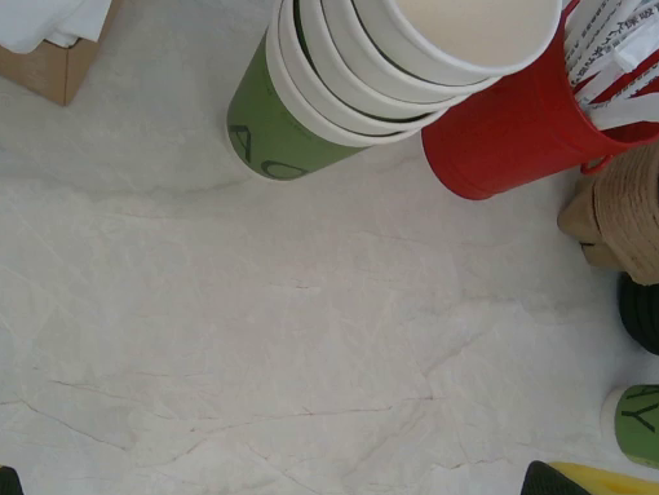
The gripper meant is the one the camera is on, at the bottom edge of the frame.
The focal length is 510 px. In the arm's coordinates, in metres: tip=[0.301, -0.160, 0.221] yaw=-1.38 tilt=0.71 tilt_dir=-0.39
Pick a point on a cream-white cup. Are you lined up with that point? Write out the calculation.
Cream-white cup: at (463, 38)
Spot straight below the gripper: (111, 407)
Offset right in the picture ≈ 0.084 m
Offset up in the picture ≈ 0.129 m
Picture right, in the arm's axes = (cos(yaw), sin(yaw)) = (cos(-1.38), sin(-1.38)) = (0.190, -0.982)
Picture up, in the arm's axes = (-sin(yaw), cos(yaw)) = (0.982, 0.190)
Move = offset right × picture right + offset up × picture up = 0.084 × (0.190, -0.982) + 0.129 × (0.982, 0.190) = (0.143, -0.058) m
New position = tip + move = (0.301, -0.160) + (0.143, -0.058) = (0.444, -0.218) m
Length of the move = √(0.143² + (-0.058)²) = 0.154 m
Lined up (within 0.02 m)? 0.154 ≥ 0.02, so no
